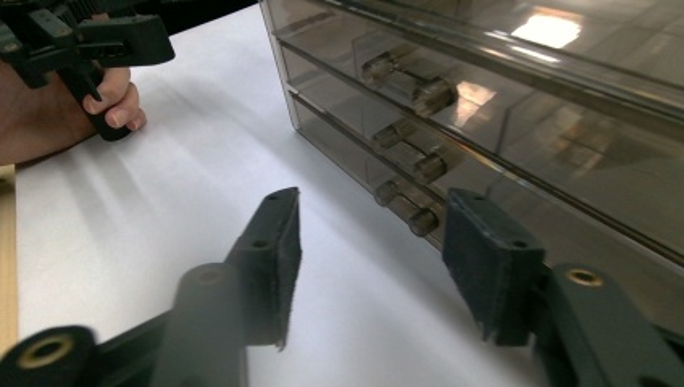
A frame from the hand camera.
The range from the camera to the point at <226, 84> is 31.3 cm.
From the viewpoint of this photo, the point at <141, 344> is 6.2 cm away.
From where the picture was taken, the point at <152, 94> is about 32.1 cm away.
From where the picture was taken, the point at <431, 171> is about 12.0 cm away.
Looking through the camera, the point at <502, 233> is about 7.3 cm away.
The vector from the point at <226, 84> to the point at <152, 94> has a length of 7.2 cm.
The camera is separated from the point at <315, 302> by 16.2 cm.
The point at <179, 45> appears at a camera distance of 38.8 cm.
